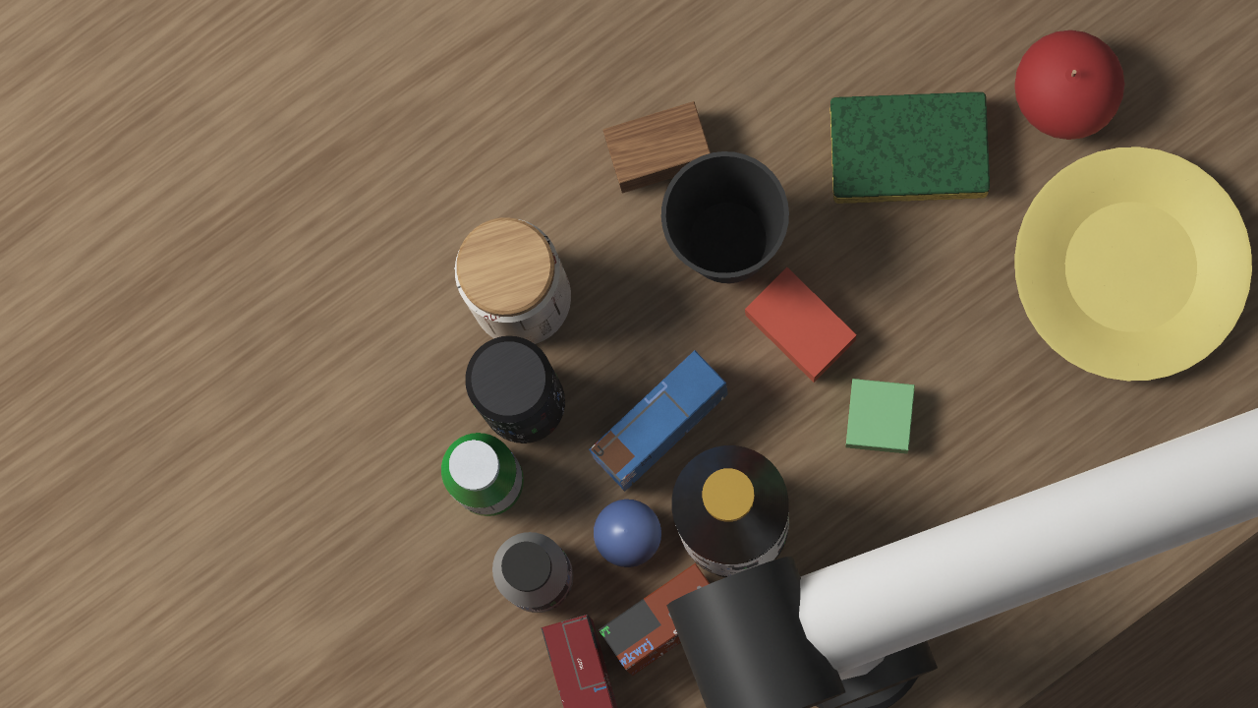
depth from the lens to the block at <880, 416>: 2.36 m.
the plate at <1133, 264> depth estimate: 2.39 m.
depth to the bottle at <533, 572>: 2.28 m.
